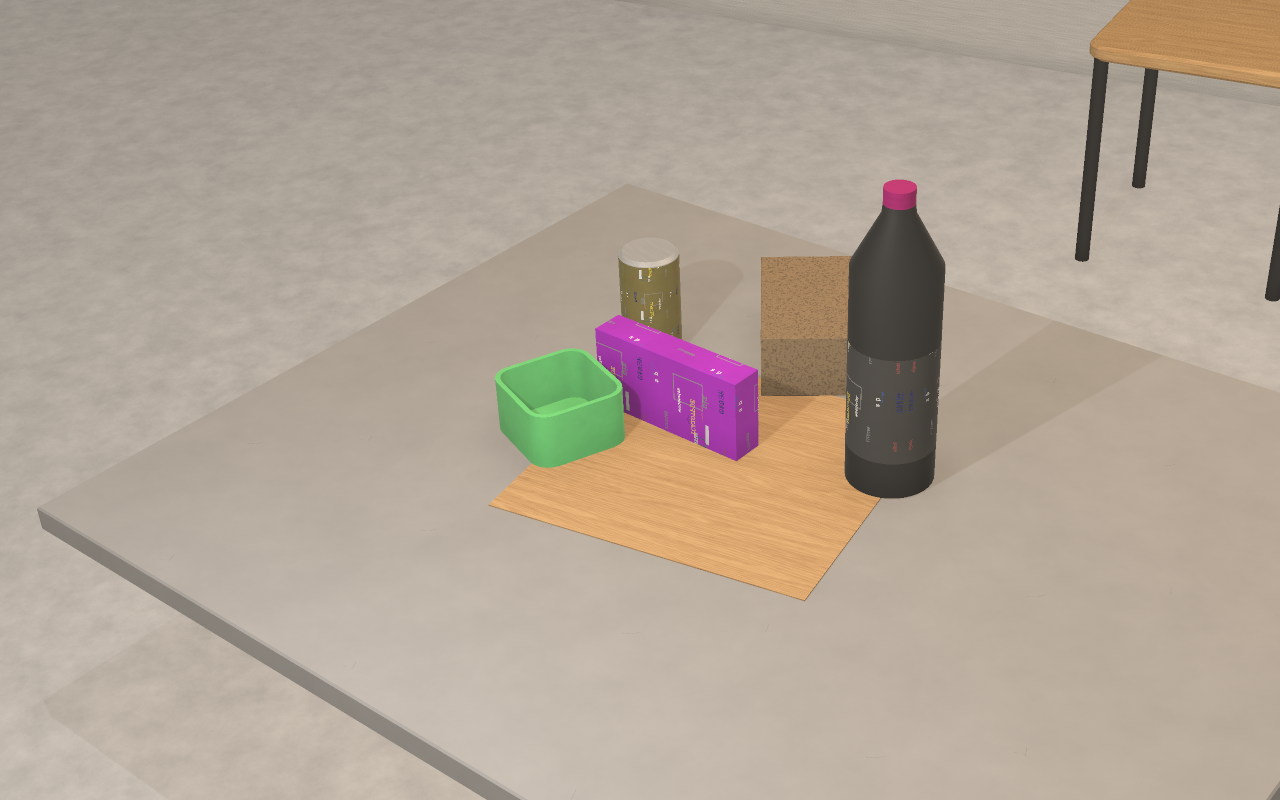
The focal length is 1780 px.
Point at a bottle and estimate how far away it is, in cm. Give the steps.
Location: (894, 351)
Endpoints: (847, 337), (941, 340)
Apparent size = √((941 - 847)² + (340 - 337)²) = 94 px
Physical size ≈ 8.6 cm
Distance from the camera = focal length · physical size / apparent size = 1780 · 8.6 / 94 = 162.9 cm
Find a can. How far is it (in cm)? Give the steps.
Location: (651, 284)
Endpoints: (620, 290), (679, 288)
Apparent size = √((679 - 620)² + (290 - 288)²) = 59 px
Physical size ≈ 6.4 cm
Distance from the camera = focal length · physical size / apparent size = 1780 · 6.4 / 59 = 193.1 cm
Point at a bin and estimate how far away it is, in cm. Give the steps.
Location: (556, 393)
Endpoints: (500, 427), (621, 388)
Apparent size = √((621 - 500)² + (427 - 388)²) = 127 px
Physical size ≈ 13.1 cm
Distance from the camera = focal length · physical size / apparent size = 1780 · 13.1 / 127 = 183.6 cm
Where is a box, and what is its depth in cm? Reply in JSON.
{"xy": [804, 325], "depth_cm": 187.3}
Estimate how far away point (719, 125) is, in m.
4.28
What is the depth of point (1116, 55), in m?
3.36
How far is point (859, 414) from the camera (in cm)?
169.2
